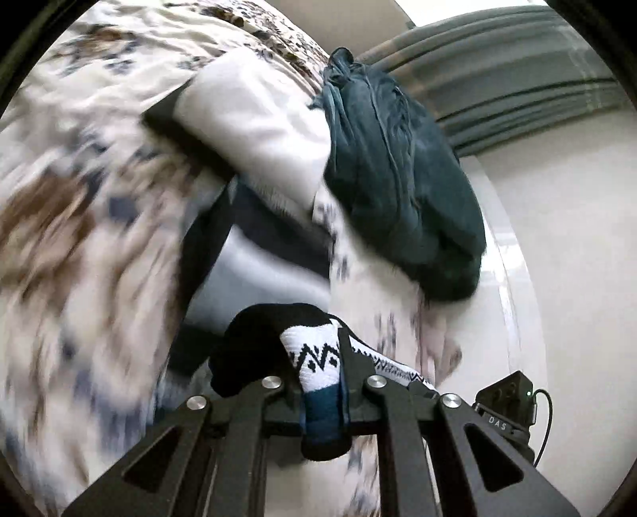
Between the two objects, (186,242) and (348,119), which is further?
(348,119)

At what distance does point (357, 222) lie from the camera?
1.772 feet

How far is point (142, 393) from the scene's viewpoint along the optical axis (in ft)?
0.55

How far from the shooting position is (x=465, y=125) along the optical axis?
1.16m

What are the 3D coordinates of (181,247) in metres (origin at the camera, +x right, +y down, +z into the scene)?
(-0.169, -0.022, 0.257)

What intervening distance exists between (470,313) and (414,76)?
1.26m

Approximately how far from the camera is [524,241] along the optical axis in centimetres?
82.9

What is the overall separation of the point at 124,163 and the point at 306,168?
26.0 cm

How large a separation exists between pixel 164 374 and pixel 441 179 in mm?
707

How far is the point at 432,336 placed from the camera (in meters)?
0.71

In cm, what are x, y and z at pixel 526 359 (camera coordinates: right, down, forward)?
(72.5, 33.7, 61.0)

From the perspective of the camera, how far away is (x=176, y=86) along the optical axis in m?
0.27

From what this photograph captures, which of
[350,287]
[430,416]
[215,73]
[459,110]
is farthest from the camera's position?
[459,110]

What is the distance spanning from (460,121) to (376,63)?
0.62 metres

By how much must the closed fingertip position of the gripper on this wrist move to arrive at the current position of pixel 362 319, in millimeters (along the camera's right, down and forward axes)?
(81, 81, 384)

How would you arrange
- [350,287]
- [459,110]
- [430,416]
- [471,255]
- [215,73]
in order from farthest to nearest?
1. [459,110]
2. [471,255]
3. [350,287]
4. [215,73]
5. [430,416]

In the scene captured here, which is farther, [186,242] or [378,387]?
[186,242]

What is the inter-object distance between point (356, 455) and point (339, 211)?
50.5 centimetres

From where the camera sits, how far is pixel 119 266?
0.19 meters

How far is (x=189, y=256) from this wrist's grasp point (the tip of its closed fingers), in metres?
0.21

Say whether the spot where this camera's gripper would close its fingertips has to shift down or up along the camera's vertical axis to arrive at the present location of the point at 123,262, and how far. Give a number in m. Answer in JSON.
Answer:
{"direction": "up", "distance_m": 0.038}

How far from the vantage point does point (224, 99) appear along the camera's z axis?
0.24 meters

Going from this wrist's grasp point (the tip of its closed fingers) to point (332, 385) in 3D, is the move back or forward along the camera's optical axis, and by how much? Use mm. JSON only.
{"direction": "back", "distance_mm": 46}

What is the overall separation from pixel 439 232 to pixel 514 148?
1.11 m

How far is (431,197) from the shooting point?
21.85 inches

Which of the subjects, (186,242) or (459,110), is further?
(459,110)

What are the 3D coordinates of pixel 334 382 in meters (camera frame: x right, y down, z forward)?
(0.004, 0.044, 0.086)
